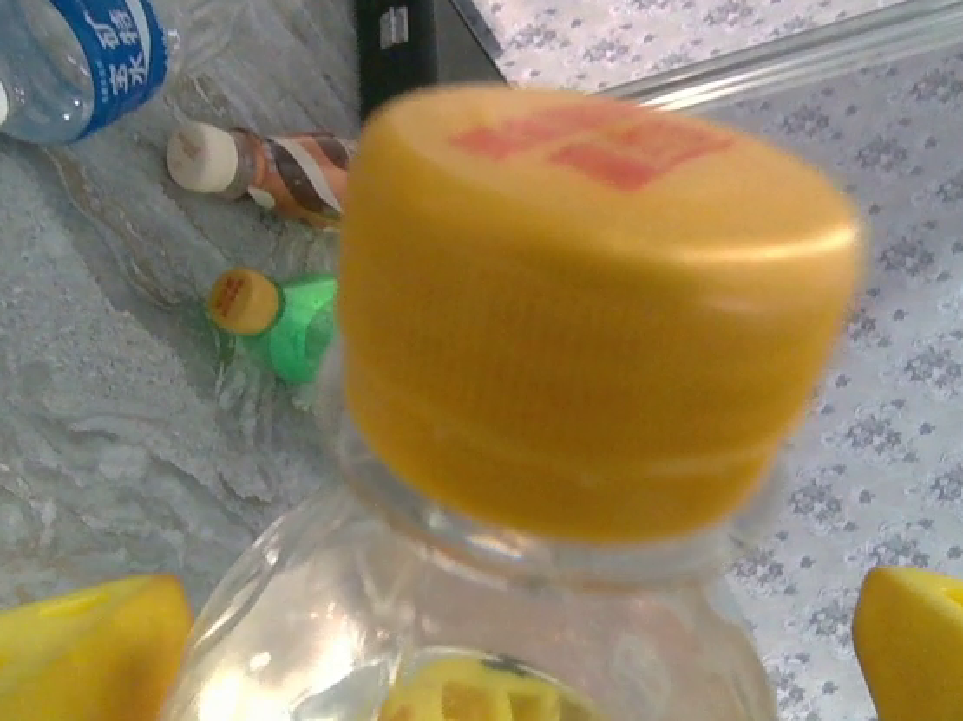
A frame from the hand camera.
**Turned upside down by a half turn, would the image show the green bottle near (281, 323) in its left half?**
no

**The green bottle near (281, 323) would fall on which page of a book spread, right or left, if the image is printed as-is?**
left

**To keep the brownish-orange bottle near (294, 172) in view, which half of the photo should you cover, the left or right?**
right

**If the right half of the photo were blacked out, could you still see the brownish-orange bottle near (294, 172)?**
yes

